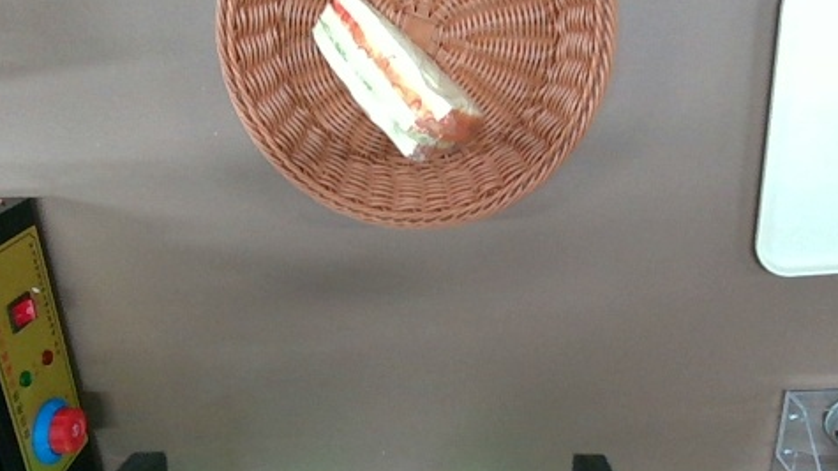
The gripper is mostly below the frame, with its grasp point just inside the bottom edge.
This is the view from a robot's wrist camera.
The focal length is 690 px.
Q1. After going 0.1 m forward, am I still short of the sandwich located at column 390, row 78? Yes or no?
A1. yes

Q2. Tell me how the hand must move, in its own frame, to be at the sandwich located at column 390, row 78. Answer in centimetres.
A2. 1.1 cm left, 11.4 cm up and 33.4 cm forward

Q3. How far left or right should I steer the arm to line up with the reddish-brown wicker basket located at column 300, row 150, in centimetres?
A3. 8.7 cm left

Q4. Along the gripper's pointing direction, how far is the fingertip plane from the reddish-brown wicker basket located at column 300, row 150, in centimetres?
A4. about 40.8 cm

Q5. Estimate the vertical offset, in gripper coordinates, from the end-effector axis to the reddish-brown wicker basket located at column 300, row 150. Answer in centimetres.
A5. 6.3 cm up

